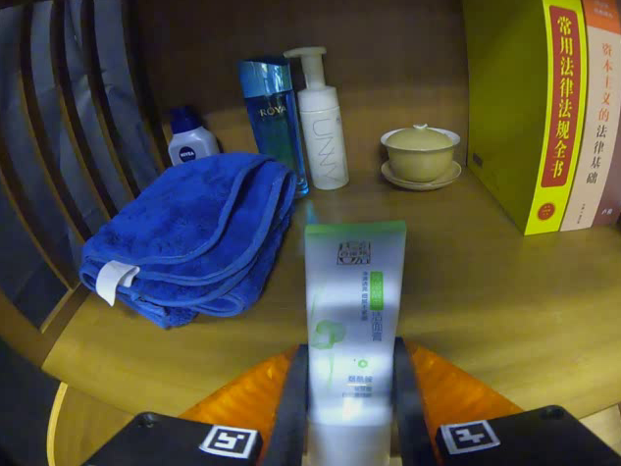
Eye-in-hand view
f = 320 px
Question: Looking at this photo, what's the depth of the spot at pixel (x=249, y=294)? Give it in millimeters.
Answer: 214

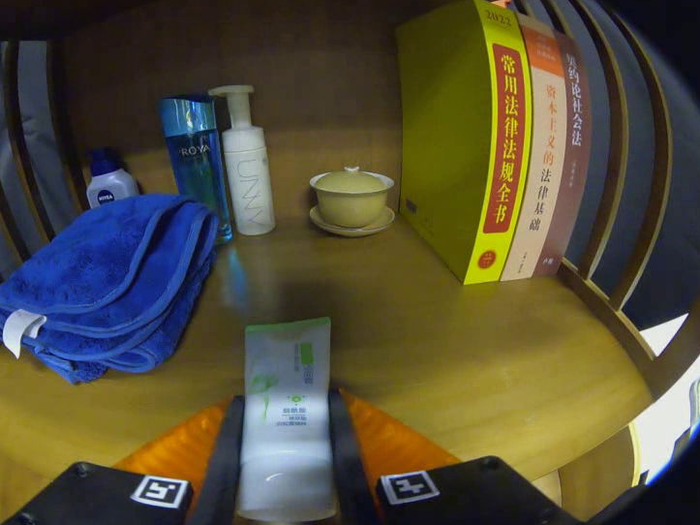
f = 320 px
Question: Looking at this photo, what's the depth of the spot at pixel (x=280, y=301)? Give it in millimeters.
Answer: 231

